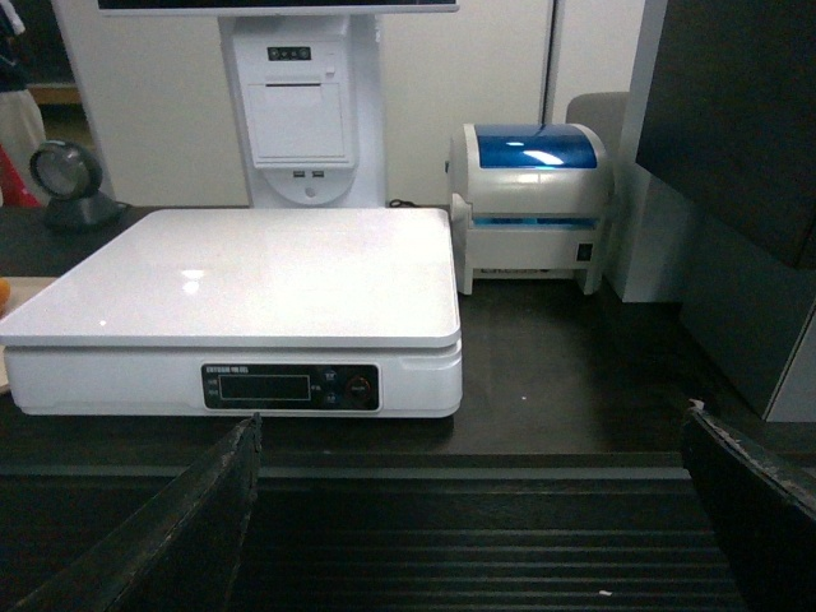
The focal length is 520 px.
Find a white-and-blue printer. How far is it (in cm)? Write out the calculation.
Position in the image: (531, 185)
Edge pixels: (451, 209), (606, 209)
Span in the image = 606 - 451 = 155 px
Actual span ≈ 16.8 cm
Distance = focal length × actual span / span in the image = 520 × 16.8 / 155 = 56.4 cm
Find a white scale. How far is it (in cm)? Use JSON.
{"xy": [355, 341], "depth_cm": 37.1}
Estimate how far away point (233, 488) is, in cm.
8.5
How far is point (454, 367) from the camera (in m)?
0.391
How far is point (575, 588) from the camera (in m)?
0.458
